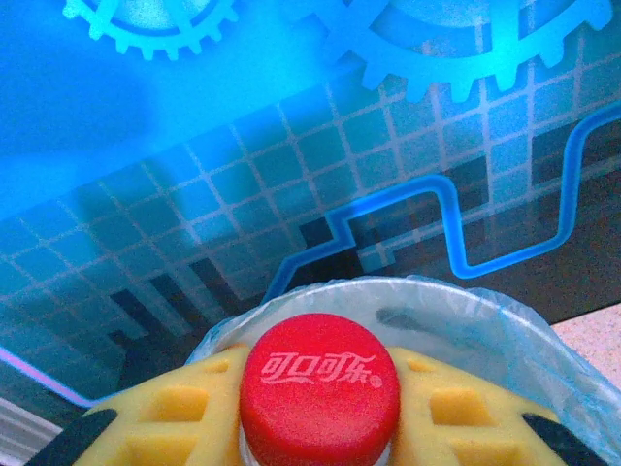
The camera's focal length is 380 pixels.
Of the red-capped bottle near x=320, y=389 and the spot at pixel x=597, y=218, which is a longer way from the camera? Farther: the spot at pixel x=597, y=218
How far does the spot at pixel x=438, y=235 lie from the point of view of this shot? I'd say 371 millimetres.
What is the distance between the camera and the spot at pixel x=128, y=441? About 57 millimetres from the camera.
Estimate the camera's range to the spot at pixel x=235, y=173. 302 millimetres or so.
